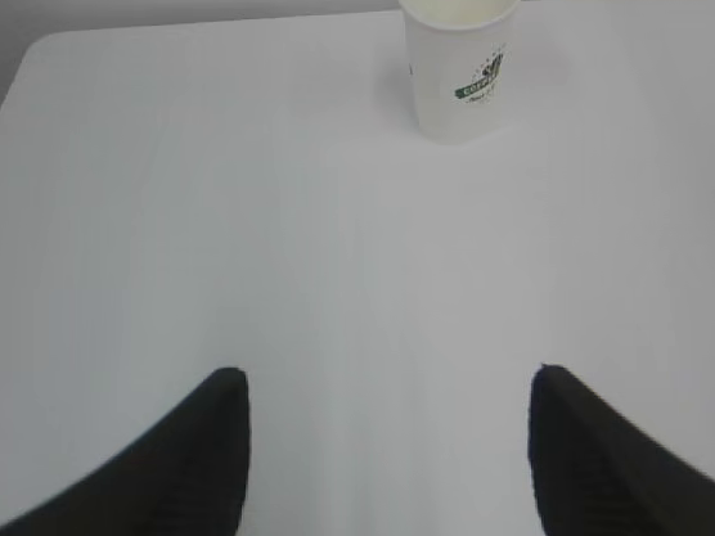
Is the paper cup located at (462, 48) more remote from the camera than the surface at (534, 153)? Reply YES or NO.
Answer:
NO
